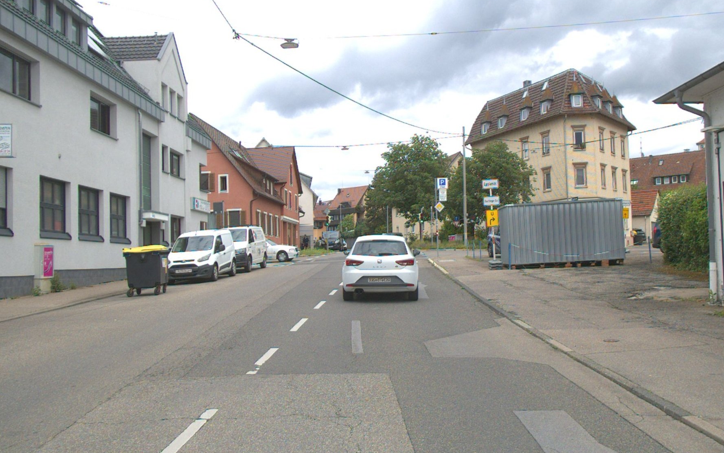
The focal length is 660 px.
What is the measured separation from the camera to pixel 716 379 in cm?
659

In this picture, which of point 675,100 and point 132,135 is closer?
point 675,100

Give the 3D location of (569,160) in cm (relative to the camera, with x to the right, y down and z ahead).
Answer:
(1907, -573, 5994)

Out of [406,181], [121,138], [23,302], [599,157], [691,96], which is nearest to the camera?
[691,96]

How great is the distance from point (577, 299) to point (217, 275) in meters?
13.8

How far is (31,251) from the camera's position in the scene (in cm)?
1918

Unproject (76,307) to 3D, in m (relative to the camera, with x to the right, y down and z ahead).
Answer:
(-7.08, 1.92, 16.46)

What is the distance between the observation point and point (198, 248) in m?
25.5

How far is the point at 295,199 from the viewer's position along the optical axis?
63.6 metres

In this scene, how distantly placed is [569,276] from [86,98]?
17.1 metres

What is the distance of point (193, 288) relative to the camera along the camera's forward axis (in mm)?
21025

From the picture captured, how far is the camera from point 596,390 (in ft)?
21.2

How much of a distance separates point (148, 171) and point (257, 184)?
2188cm

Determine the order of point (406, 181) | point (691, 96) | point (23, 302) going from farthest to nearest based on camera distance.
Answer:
point (406, 181) → point (23, 302) → point (691, 96)

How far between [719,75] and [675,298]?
437 centimetres

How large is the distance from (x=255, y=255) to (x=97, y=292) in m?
10.1

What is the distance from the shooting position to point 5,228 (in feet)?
60.0

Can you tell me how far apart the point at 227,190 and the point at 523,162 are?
31.1 m

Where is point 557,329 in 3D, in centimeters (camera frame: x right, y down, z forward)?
(309, 155, 1032)

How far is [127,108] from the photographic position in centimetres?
2648

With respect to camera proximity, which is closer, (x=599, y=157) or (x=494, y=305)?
(x=494, y=305)

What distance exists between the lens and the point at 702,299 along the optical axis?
1313 centimetres

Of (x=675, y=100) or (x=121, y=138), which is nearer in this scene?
(x=675, y=100)
